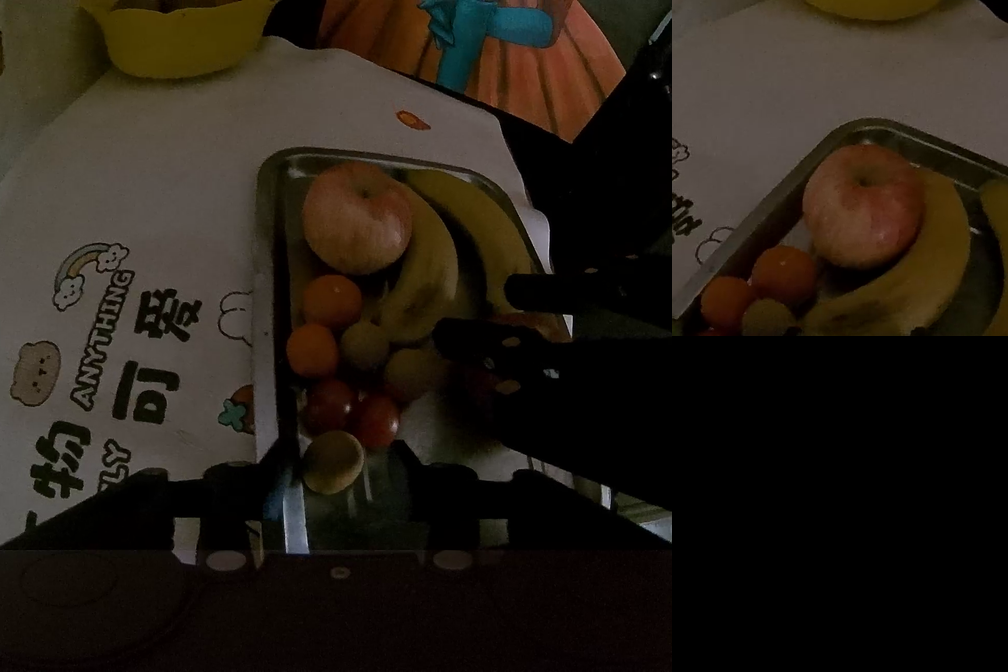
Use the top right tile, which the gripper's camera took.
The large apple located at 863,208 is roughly 0.063 m across.
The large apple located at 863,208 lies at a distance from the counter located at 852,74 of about 0.196 m.
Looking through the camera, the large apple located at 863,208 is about 0.206 m away.
